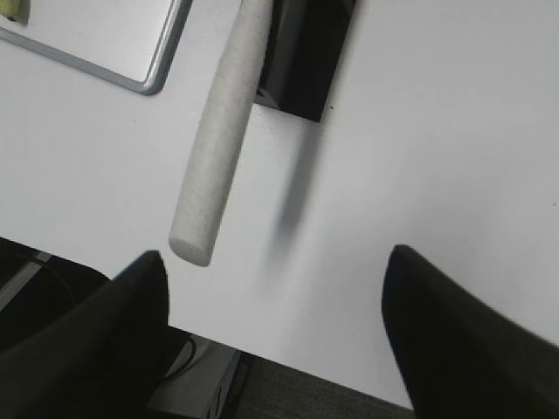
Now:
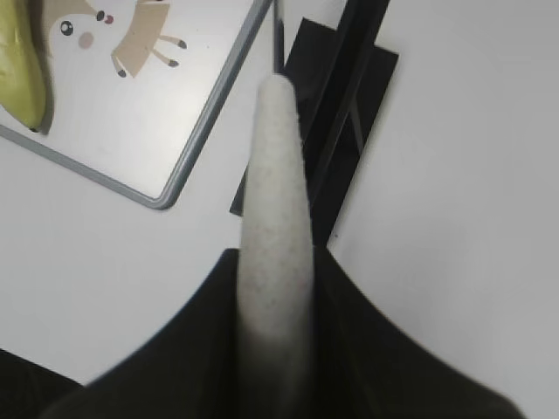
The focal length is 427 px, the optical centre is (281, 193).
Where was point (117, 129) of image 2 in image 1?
[94, 12]
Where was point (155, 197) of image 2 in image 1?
[140, 81]
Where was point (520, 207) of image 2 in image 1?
[528, 58]
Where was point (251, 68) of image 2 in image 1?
out of view
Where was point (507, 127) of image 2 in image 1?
out of view
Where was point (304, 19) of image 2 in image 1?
out of view
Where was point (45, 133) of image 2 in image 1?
[24, 24]
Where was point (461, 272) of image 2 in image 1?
[465, 135]
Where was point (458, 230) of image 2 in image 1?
[460, 90]
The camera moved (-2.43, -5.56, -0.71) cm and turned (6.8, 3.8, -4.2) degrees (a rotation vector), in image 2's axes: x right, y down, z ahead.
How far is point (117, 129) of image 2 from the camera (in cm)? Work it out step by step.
Same point in image 1: (94, 12)
Lens distortion: small
Without the rotation = (94, 12) rotated by (-6.8, -3.8, 4.2) degrees = (80, 51)
Disparity in y = 51 - 129 = -78 px
Pixels from centre = 51 - 193 = -142 px
Depth = (focal length × move down - pixels from centre × move ahead) / disparity = (427 × (-5.56) - (-142) × (-0.71)) / (-78) = (-2374.12 - 100.82) / (-78) = -2474.94 / (-78) = 31.7 cm
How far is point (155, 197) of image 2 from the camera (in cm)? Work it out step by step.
Same point in image 1: (140, 81)
Lens distortion: small
Without the rotation = (140, 81) rotated by (-6.8, -3.8, 4.2) degrees = (119, 121)
Disparity in y = 121 - 197 = -76 px
Pixels from centre = 121 - 193 = -72 px
Depth = (focal length × move down - pixels from centre × move ahead) / disparity = (427 × (-5.56) - (-72) × (-0.71)) / (-76) = (-2374.12 - 51.12) / (-76) = -2425.24 / (-76) = 31.9 cm
